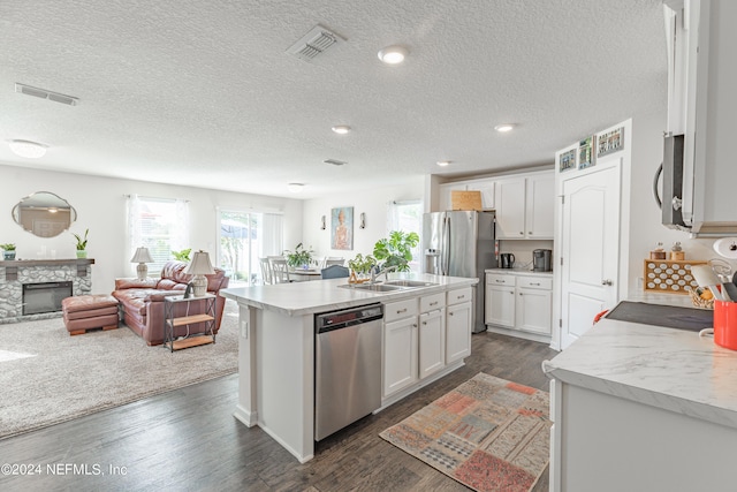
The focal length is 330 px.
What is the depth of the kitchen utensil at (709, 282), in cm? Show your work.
Edges: (698, 264), (719, 299)
Actual size ≈ 15.4 cm
Size in pixels = √((719 - 698)² + (299 - 264)²) = 41 px
Depth = focal length × actual size / size in pixels = 330 × 15.4 / 41 = 124.0 cm
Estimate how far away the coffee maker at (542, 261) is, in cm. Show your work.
Edges: (542, 248), (542, 272)
Actual size ≈ 32.4 cm
Size in pixels = 272 - 248 = 24 px
Depth = focal length × actual size / size in pixels = 330 × 32.4 / 24 = 445.5 cm
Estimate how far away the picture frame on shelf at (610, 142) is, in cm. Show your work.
Edges: (623, 126), (597, 157)
Actual size ≈ 39.1 cm
Size in pixels = √((623 - 597)² + (157 - 126)²) = 40 px
Depth = focal length × actual size / size in pixels = 330 × 39.1 / 40 = 322.6 cm
